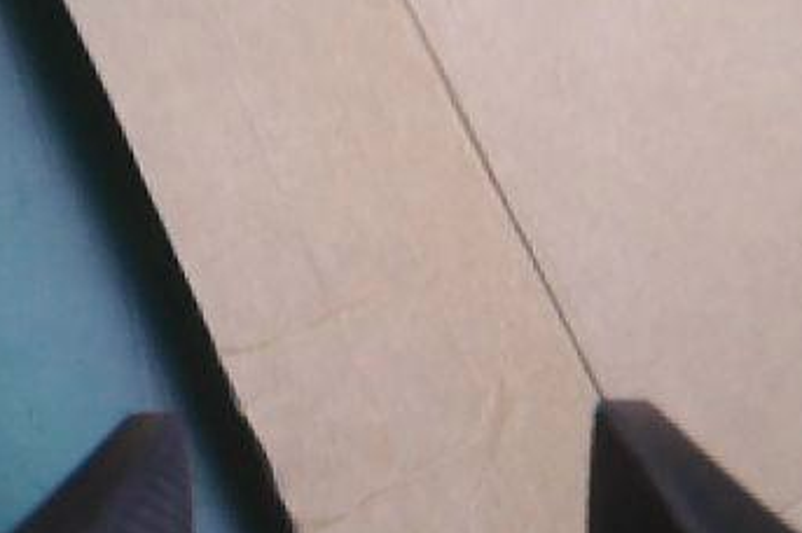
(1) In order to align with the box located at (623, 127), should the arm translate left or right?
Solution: right
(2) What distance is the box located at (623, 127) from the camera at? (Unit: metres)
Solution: That's 0.328 metres.
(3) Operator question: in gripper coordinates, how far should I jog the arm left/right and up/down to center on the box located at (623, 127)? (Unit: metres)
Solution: The gripper should go 0.069 metres right and 0.029 metres down.
